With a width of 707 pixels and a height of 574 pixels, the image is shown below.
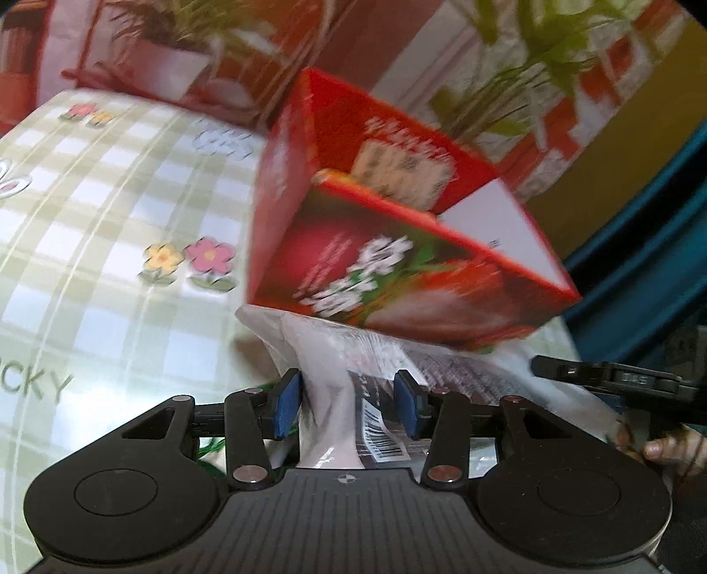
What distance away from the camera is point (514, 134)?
19.93 inches

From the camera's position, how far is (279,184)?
21.9 centimetres

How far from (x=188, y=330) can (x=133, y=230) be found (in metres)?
0.102

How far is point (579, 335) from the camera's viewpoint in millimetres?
597

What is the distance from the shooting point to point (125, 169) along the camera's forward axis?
0.249 meters

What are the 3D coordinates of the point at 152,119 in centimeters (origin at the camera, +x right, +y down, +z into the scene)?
(-24.4, -21.7, 31.2)

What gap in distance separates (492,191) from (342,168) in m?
0.214

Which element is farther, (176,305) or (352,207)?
(176,305)

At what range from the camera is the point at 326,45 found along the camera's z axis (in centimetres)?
38.2

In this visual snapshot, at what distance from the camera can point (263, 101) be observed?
452 mm

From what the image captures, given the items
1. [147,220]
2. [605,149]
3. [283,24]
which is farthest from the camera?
[605,149]

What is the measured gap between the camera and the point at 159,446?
0.202ft

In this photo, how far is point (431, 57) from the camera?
0.405 m

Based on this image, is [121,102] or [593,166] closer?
[121,102]

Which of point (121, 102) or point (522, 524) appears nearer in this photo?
point (522, 524)

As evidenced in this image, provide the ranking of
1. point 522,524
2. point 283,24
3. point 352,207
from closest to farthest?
point 522,524 → point 352,207 → point 283,24

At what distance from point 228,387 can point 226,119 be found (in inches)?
17.80

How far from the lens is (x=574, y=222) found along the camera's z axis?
0.663 metres

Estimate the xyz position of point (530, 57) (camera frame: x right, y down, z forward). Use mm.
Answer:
(305, -395, 376)

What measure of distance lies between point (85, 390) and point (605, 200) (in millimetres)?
948

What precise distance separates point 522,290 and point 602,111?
0.513 m

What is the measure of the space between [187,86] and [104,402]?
1.555 feet

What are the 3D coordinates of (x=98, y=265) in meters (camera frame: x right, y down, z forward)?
(-0.184, -0.020, 0.189)
